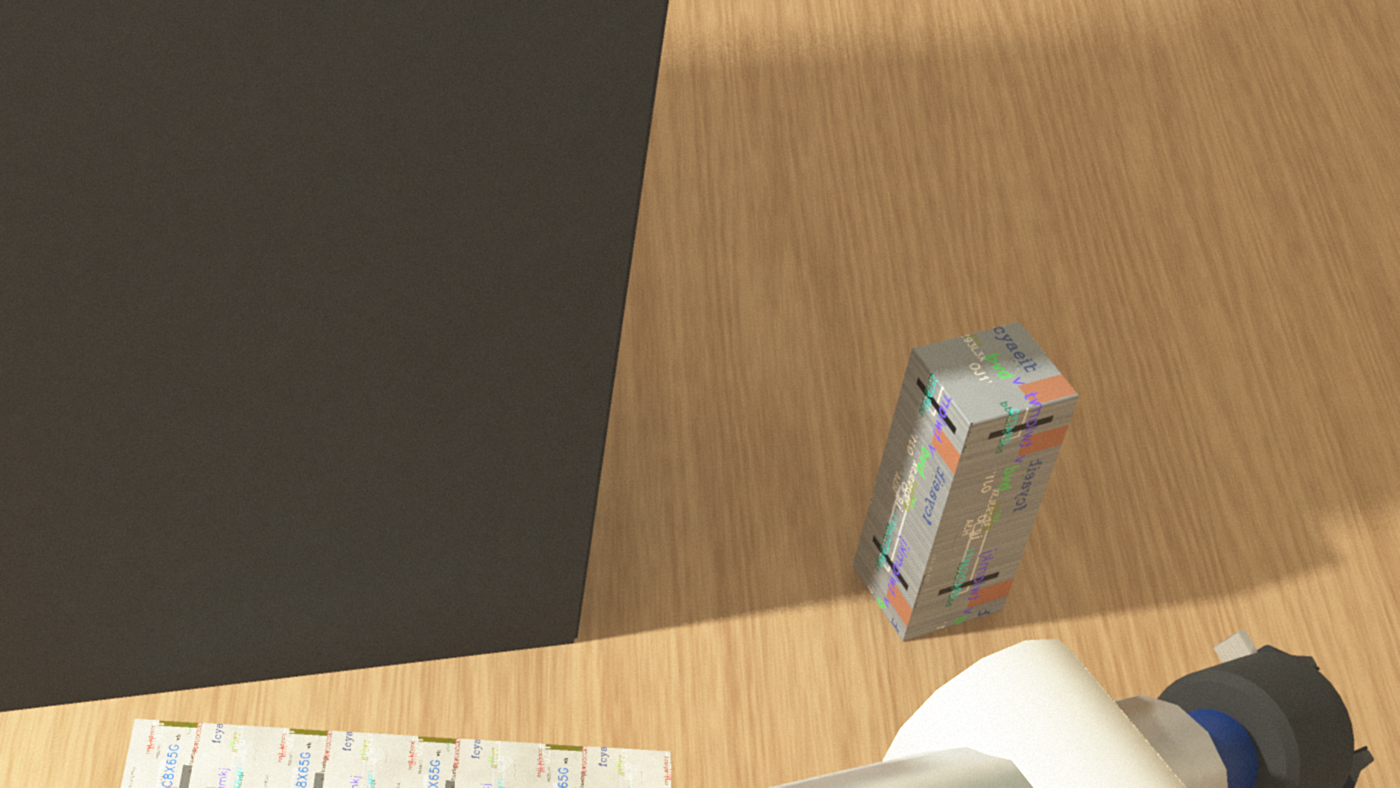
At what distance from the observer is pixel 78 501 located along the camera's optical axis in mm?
1086

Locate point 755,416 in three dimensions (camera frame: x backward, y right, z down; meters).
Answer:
(-1.426, 0.036, 0.015)

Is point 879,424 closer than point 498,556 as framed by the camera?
No

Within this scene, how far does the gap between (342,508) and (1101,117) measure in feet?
2.68

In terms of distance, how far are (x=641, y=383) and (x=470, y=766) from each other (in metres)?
0.33

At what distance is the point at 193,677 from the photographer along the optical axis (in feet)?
3.96

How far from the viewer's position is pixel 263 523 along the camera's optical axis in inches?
44.55

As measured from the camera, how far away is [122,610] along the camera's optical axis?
3.780 ft

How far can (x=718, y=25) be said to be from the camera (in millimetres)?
1736

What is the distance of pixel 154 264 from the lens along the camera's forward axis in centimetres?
99.0

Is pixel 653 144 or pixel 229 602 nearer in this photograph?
pixel 229 602

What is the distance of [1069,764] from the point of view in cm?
78.3

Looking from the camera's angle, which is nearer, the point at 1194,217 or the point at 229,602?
the point at 229,602

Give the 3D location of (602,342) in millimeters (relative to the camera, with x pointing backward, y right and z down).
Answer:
(-1099, -49, -26)

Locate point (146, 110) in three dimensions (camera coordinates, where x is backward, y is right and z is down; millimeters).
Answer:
(-929, -237, -121)

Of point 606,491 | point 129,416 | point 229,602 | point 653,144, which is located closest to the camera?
point 129,416

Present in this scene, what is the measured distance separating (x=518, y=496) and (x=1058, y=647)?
0.41m

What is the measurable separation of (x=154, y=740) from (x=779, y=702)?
35.3 cm

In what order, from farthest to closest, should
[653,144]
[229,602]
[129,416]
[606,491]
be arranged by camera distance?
[653,144]
[606,491]
[229,602]
[129,416]

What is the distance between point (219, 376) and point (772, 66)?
0.76 meters

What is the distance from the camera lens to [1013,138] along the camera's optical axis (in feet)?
5.51

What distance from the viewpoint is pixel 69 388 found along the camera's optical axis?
1031mm

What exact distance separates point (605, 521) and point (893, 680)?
0.20 metres
